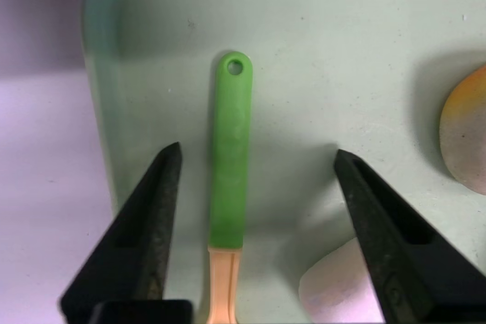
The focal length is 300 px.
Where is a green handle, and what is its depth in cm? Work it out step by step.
Location: (232, 84)
Opposite edges: (226, 248), (235, 52)
Size in pixels = sqrt((235 - 226)^2 + (248 - 52)^2) = 196 px
Real size ≈ 8.1 cm
Distance = focal length * real size / size in pixels = 300 * 8.1 / 196 = 12.4 cm
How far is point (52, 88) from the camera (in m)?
0.12
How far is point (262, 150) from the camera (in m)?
0.13
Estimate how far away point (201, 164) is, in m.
0.13
